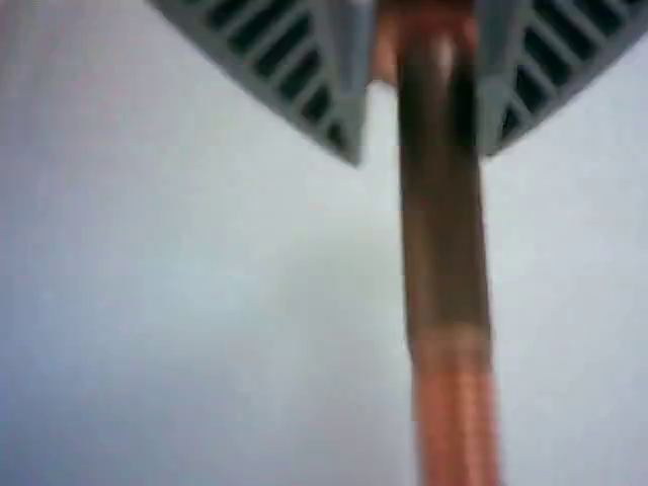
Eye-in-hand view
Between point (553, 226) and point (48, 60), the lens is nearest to point (48, 60).
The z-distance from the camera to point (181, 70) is 15.0 cm.
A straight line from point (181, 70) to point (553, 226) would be 16.6 cm long.
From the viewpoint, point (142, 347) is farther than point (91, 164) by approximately 3.5 cm.
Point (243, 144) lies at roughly 16.5 cm from the camera.
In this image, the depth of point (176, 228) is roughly 17.3 cm.
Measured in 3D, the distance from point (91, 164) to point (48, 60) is 3.4 cm.
